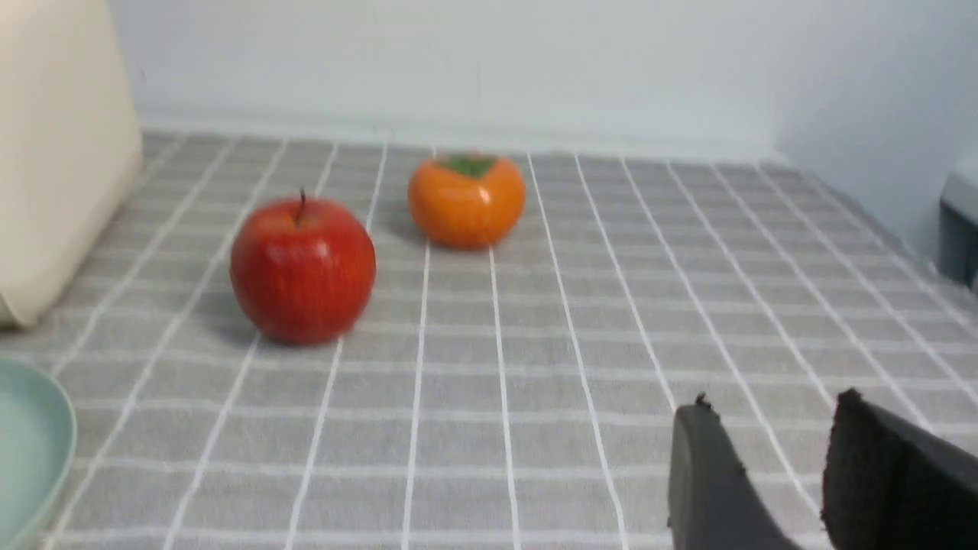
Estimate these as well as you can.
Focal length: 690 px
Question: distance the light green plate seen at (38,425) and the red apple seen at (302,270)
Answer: 14.2 cm

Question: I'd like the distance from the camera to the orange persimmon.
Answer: 49.0 cm

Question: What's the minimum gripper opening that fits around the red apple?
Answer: 7.9 cm

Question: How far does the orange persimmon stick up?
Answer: 6.3 cm

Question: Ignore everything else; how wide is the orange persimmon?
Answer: 8.5 cm

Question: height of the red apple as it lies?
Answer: 7.3 cm

